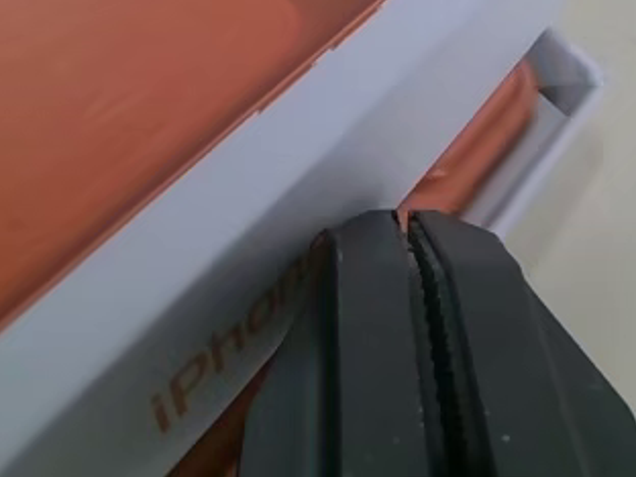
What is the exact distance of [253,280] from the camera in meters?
0.085

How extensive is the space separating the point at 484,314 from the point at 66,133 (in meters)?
0.046

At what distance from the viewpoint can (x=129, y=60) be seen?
0.090 metres

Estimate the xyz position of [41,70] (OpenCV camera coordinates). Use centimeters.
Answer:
(-3.0, -1.8, 8.8)

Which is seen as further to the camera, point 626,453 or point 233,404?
point 233,404

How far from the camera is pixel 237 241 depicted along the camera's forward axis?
0.078m

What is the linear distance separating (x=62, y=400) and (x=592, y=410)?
4.3cm

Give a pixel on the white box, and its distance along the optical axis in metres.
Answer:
[559, 113], 0.149 metres

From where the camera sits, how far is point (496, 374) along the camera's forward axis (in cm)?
6.5

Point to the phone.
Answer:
[475, 145]

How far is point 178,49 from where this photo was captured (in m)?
0.091

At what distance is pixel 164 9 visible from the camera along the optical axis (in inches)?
3.74

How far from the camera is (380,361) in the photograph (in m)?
0.068

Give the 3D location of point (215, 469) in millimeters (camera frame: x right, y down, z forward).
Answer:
(-12, 27, 97)

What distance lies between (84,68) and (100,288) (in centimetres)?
2.8

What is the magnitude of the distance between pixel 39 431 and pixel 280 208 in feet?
0.100

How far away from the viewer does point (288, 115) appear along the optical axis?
87 millimetres

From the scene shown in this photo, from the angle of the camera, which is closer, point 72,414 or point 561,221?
point 72,414

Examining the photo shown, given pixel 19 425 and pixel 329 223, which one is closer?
pixel 19 425
